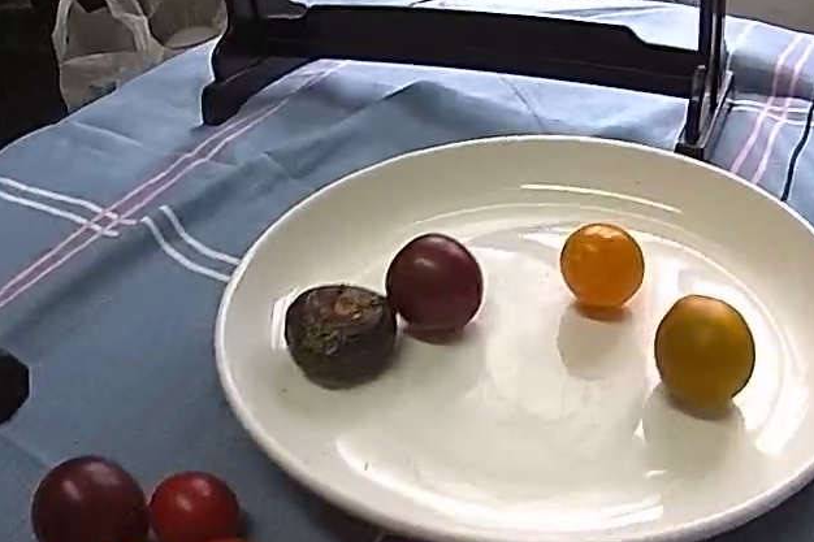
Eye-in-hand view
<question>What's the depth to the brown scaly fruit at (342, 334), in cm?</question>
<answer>Maybe 30.1 cm.</answer>
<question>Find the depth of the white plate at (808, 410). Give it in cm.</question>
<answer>Its depth is about 25.0 cm.</answer>
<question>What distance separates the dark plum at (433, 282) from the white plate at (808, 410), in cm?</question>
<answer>approx 15.0 cm</answer>
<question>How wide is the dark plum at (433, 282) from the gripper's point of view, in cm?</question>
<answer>Somewhere near 3.7 cm.</answer>
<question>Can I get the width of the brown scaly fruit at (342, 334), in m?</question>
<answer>Somewhere near 0.043 m.</answer>
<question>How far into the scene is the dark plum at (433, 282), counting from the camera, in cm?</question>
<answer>I'd say 31.0 cm.</answer>
